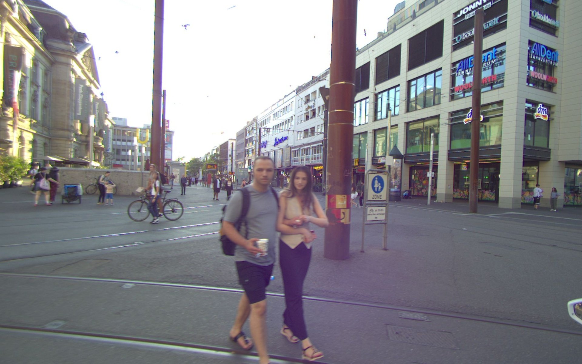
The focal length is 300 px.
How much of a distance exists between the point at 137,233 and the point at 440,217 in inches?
502

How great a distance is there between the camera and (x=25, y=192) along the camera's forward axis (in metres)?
15.4

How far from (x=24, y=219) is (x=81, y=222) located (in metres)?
1.85

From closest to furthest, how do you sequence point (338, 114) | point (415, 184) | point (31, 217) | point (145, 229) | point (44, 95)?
1. point (338, 114)
2. point (145, 229)
3. point (31, 217)
4. point (415, 184)
5. point (44, 95)

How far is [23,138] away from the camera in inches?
1405

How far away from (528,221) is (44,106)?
55558mm

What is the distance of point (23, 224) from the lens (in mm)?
8021

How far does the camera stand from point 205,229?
8315 mm

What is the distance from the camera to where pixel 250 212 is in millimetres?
2463

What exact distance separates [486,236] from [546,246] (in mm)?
1432

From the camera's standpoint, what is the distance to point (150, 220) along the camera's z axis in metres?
9.39

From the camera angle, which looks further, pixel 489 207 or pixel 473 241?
pixel 489 207

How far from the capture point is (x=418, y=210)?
17.5m

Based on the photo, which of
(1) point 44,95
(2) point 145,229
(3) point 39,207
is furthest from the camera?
(1) point 44,95

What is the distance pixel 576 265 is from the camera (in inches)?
239

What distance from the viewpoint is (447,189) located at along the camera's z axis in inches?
1104

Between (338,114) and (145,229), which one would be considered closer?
(338,114)

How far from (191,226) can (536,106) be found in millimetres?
27218

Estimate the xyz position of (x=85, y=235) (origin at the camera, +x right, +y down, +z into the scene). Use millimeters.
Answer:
(-4902, 1156, 7055)

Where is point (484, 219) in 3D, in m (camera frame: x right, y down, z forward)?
(9.09, 1.61, 14.17)

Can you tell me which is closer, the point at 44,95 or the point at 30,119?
the point at 30,119

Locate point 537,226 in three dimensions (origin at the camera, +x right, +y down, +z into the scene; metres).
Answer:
(10.19, 1.69, 12.45)

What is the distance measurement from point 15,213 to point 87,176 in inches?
443
